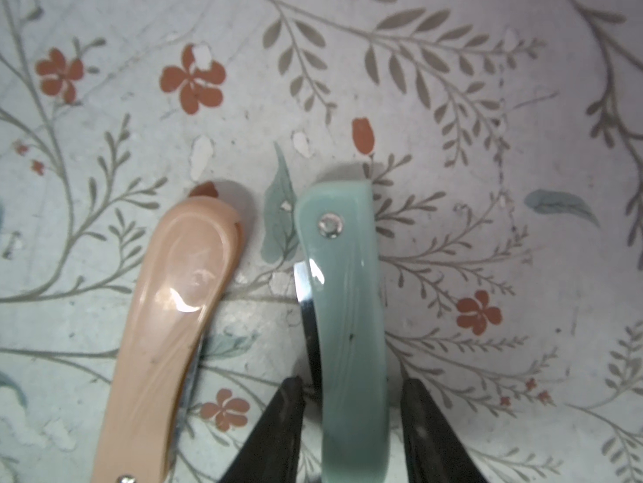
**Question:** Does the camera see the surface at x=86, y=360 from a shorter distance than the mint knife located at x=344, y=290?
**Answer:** no

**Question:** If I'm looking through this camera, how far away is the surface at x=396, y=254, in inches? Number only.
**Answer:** 3.5

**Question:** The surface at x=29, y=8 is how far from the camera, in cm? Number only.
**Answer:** 8.5

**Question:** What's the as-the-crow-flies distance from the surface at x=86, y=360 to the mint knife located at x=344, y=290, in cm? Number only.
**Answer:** 8.9

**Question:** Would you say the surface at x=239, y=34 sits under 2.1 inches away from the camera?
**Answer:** no

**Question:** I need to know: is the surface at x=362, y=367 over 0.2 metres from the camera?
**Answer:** no

